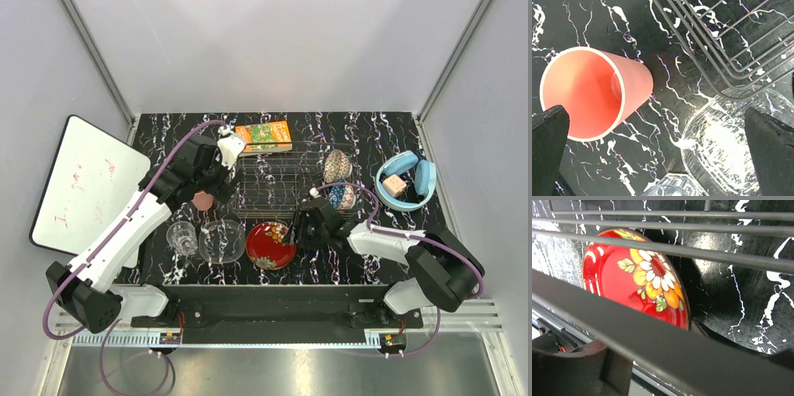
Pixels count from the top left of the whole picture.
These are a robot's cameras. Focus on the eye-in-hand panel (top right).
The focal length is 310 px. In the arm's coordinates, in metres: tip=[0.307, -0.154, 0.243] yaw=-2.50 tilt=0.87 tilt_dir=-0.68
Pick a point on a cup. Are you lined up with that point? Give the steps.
Cup: at (594, 92)
Going straight down, the gripper lands at: (711, 83)
Offset right in the picture ≈ -0.135 m
Offset up in the picture ≈ -0.014 m
Picture right, in the arm's axes = (cos(yaw), sin(yaw)) = (cos(-2.50), sin(-2.50)) = (-0.801, -0.598)
Picture up, in the arm's axes = (-sin(yaw), cos(yaw)) = (0.598, -0.801)
Move = offset right * picture right + offset up * picture up = -0.135 * (-0.801, -0.598) + (-0.014) * (0.598, -0.801) = (0.100, 0.092) m
Target = tip + move = (0.307, -0.154) + (0.100, 0.092) = (0.407, -0.062) m
Distance to move = sqrt(0.100^2 + 0.092^2) = 0.136 m
Lined up (within 0.02 m)? 0.136 >= 0.02, so no
